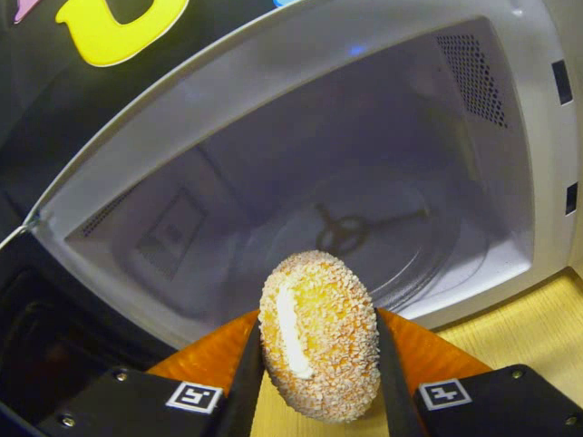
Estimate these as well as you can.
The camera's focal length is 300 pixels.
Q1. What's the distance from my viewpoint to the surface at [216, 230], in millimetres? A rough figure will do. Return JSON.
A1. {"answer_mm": 335}

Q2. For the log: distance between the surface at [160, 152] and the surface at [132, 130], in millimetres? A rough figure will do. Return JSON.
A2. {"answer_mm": 16}

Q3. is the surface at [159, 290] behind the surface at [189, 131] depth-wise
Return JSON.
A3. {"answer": true}

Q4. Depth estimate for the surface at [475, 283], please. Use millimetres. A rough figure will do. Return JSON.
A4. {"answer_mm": 163}

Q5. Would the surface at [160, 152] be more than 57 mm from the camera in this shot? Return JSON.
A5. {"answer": true}

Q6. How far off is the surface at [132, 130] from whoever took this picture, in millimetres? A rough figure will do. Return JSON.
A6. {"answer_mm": 96}

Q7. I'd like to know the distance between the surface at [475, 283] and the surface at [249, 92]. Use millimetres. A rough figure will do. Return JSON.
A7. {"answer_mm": 185}

